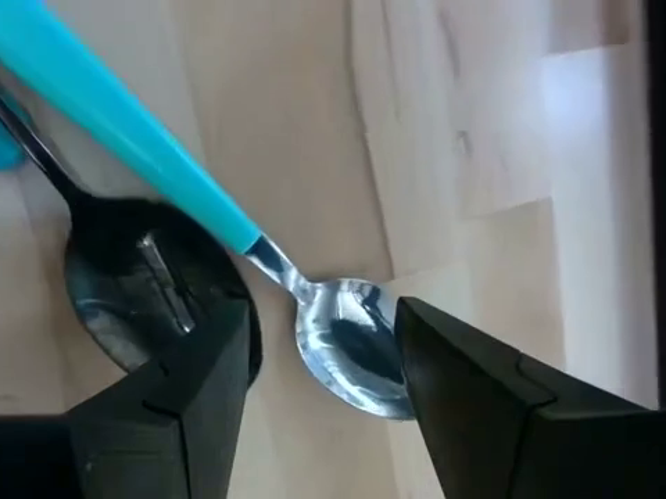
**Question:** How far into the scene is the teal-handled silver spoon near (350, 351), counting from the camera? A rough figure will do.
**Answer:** Estimated at 16 cm.

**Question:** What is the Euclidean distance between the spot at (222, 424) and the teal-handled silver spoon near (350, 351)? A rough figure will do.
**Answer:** Straight line: 9 cm.

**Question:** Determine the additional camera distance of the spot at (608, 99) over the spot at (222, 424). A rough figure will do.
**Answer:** I'd say 11 cm.

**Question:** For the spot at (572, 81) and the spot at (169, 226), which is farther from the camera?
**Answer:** It would be the spot at (572, 81).

